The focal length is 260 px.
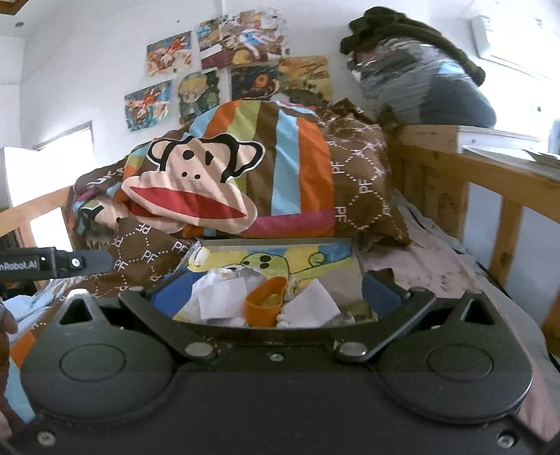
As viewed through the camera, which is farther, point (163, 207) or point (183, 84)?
point (183, 84)

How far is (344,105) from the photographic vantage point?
3.223 ft

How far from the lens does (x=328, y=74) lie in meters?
1.322

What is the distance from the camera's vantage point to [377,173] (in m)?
0.621

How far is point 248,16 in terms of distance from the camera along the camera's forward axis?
4.139ft

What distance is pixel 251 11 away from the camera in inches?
49.24

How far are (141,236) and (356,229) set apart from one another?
517mm

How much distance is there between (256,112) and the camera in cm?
86.4

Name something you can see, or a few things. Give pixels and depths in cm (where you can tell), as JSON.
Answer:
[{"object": "beige towel", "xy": [345, 285]}, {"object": "wooden bed rail", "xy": [490, 174], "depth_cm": 42.8}, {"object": "orange cup", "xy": [264, 302], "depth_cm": 41.8}]

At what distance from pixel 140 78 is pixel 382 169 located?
1696mm

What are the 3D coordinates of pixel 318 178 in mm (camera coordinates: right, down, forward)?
(87, -87, 615)

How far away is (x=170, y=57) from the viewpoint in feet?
4.587

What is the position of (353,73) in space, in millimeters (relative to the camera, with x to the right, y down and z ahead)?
(369, -724, 1180)

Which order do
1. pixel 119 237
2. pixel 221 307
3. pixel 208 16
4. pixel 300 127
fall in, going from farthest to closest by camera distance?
pixel 208 16 → pixel 300 127 → pixel 119 237 → pixel 221 307

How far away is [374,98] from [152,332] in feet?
4.039

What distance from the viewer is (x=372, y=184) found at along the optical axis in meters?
0.589

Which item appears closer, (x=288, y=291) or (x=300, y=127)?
(x=288, y=291)

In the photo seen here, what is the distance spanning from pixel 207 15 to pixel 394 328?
1.869 metres
